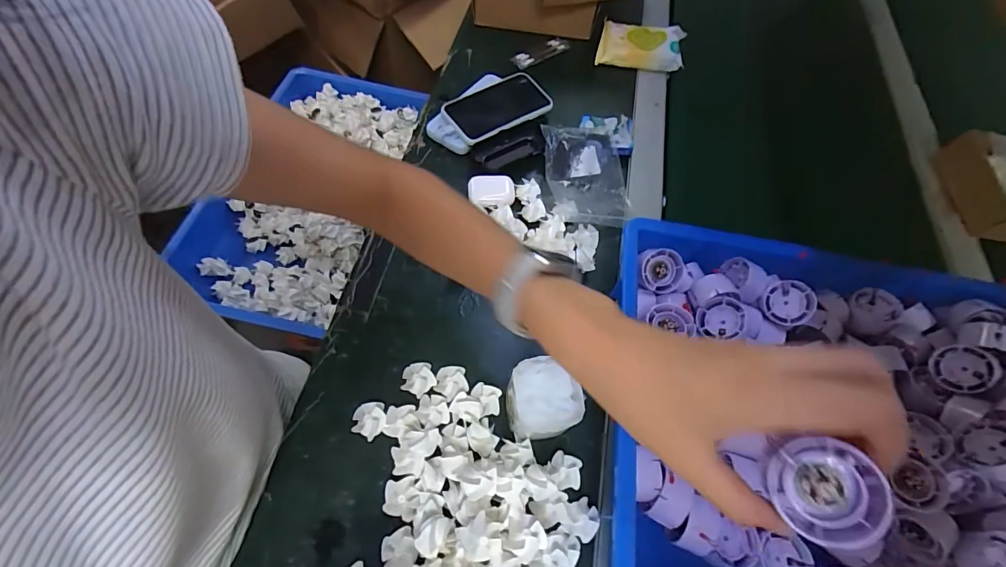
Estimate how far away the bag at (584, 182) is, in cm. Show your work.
Edge pixels: (584, 128), (584, 223)
True span across the line of sight ≈ 12.6 cm
Apparent span = 223 − 128 = 95 px
Focal length ≈ 430 px
Depth = focal length × true span ÷ apparent span = 430 × 12.6 ÷ 95 = 57.0 cm
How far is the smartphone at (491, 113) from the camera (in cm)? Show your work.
Edge pixels: (457, 126), (542, 87)
True span across the line of sight ≈ 13.3 cm
Apparent span = √((542 − 457)² + (126 − 87)²) = 94 px
Depth = focal length × true span ÷ apparent span = 430 × 13.3 ÷ 94 = 60.8 cm
